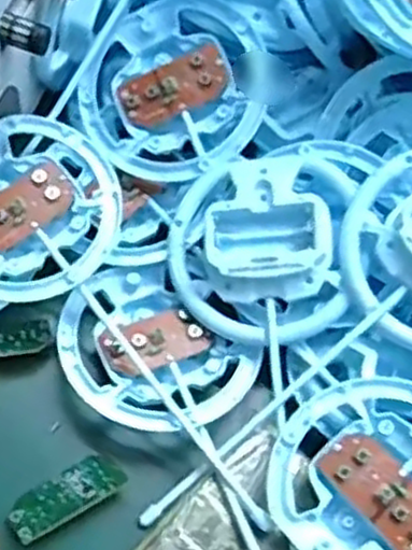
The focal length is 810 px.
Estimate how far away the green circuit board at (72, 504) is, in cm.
40.9
